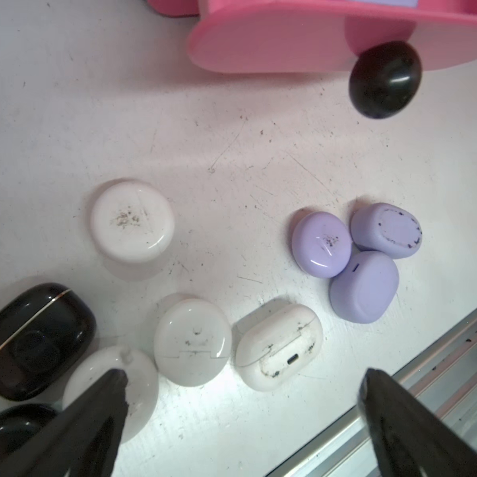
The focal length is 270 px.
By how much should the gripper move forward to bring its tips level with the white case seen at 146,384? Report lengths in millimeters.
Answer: 38 mm
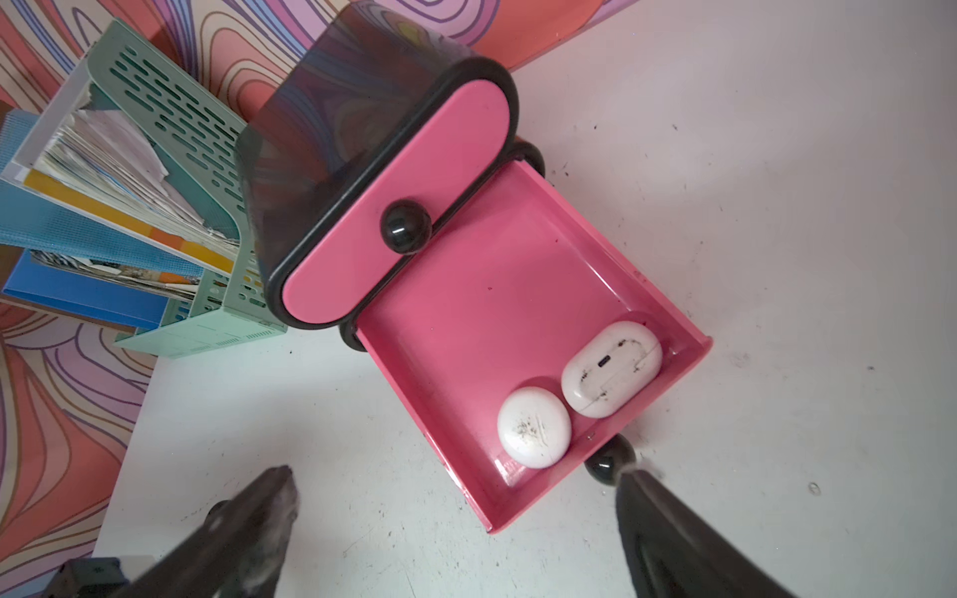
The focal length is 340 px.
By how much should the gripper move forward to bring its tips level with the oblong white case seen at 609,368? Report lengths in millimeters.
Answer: 109 mm
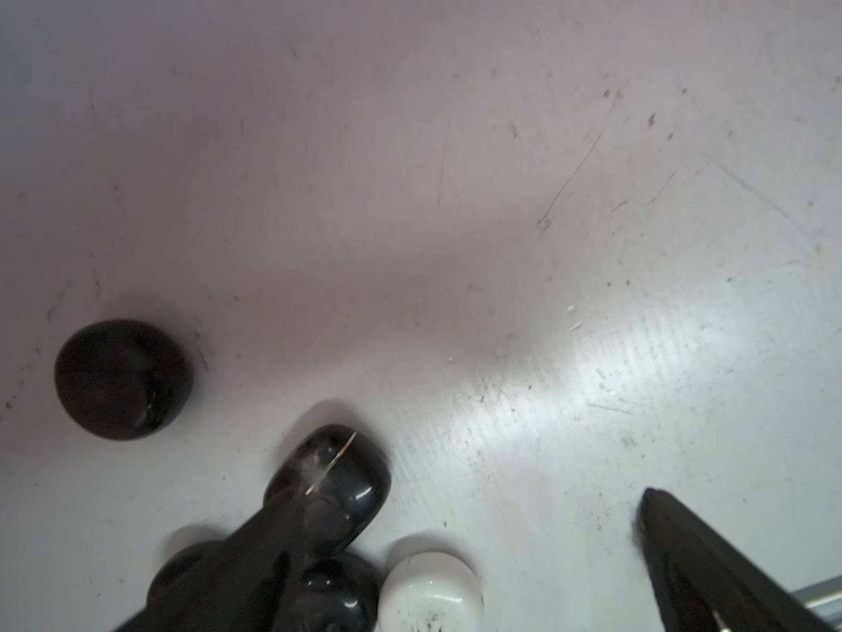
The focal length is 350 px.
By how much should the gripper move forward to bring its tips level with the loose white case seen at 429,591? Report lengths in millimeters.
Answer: 24 mm
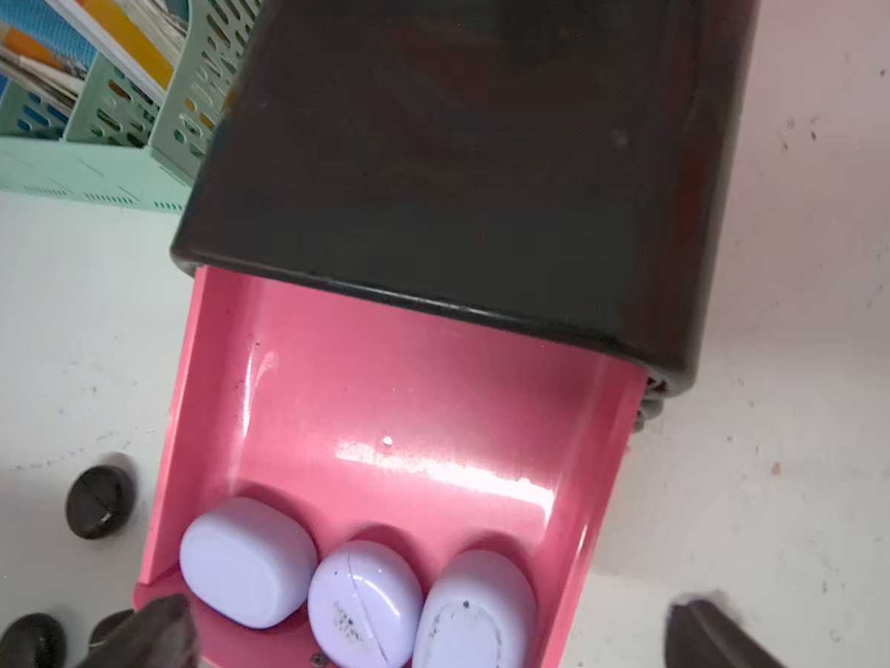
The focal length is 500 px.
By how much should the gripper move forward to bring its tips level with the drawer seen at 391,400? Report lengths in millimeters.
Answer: 121 mm
